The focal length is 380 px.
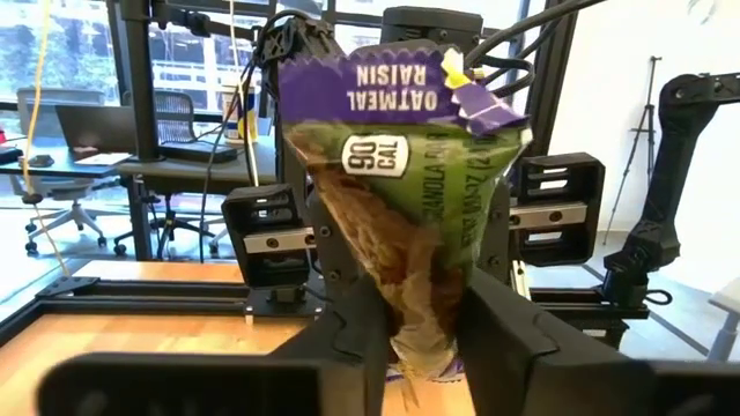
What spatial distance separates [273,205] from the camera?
195 mm

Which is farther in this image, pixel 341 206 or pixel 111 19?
pixel 111 19

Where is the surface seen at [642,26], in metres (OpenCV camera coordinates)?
(2.043, -1.415, 2.814)

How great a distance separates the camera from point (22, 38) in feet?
8.560

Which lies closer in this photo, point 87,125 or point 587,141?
point 87,125

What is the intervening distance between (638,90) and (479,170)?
372.4cm

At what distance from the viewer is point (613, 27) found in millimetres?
2840

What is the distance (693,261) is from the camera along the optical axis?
8.666ft

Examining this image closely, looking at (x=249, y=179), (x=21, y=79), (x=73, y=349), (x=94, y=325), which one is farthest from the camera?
(x=21, y=79)

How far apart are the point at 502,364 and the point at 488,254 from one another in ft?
0.378

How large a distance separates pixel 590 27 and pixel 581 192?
3403mm

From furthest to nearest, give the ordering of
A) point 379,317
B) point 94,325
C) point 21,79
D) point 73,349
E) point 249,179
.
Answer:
point 21,79, point 249,179, point 94,325, point 73,349, point 379,317

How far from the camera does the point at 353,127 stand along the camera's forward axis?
7.2cm

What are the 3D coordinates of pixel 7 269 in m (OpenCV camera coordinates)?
(-2.208, 0.349, 2.239)

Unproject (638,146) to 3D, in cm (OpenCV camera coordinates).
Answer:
(221.3, -55.0, 309.1)

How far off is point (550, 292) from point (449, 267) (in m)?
0.701

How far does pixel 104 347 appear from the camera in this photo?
50.7 cm

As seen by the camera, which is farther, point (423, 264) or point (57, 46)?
point (57, 46)

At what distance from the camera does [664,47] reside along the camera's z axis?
9.328 ft

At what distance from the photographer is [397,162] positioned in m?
0.069

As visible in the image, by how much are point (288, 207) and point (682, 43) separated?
3733 mm

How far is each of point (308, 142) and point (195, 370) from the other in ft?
0.158

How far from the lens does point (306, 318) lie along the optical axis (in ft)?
1.967
